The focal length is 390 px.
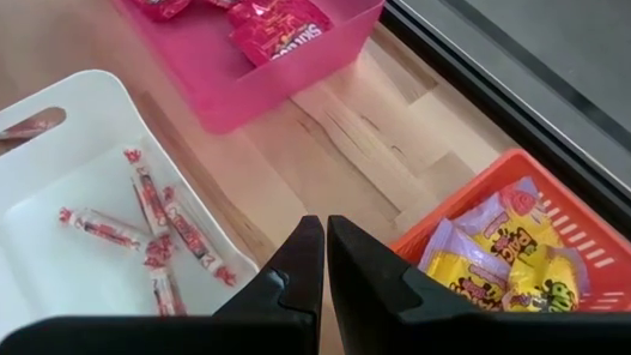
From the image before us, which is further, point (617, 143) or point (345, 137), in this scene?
point (617, 143)

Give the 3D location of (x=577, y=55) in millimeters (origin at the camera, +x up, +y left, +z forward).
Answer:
(480, -1033, 1565)

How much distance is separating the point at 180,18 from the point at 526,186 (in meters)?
0.339

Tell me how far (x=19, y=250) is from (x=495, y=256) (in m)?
0.327

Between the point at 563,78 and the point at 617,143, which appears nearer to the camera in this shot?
the point at 617,143

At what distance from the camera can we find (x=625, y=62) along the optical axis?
1.566m

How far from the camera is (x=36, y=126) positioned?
27.6cm

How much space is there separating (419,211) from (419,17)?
19.4 cm

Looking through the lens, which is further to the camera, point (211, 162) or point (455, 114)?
point (455, 114)

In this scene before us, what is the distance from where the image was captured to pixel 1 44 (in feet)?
1.135

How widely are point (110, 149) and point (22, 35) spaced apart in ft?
0.568

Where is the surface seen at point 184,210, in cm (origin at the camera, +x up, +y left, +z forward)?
(-2.4, 9.4, 27.6)

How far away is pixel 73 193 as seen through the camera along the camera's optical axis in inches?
11.22

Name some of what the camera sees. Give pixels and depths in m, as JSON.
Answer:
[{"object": "orange bin", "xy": [514, 245], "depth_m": 0.274}, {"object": "white bin", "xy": [96, 210], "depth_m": 0.280}]

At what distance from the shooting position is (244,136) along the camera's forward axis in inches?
12.79

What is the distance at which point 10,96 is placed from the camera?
323 millimetres

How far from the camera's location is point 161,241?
268 mm

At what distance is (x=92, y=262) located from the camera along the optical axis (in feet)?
0.870
